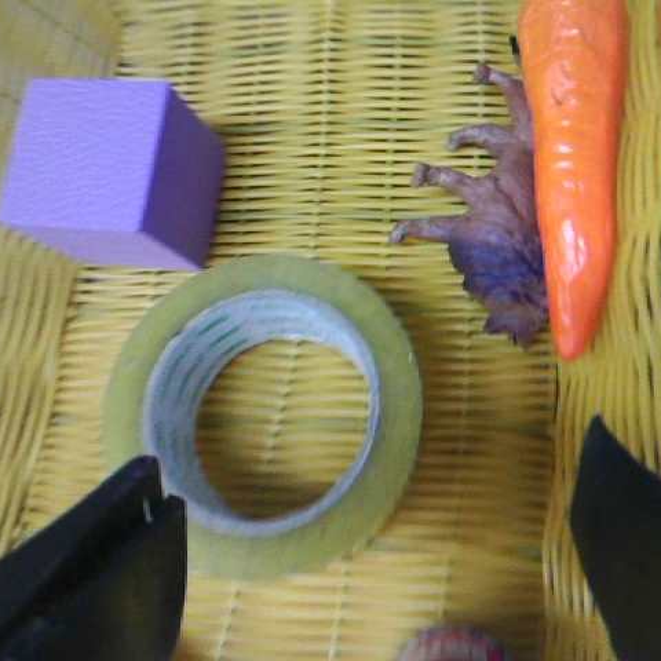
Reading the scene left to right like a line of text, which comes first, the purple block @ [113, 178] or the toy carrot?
the purple block
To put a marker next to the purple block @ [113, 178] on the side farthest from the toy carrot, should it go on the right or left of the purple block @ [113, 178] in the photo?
left
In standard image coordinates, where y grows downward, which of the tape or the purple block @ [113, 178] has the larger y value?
the tape
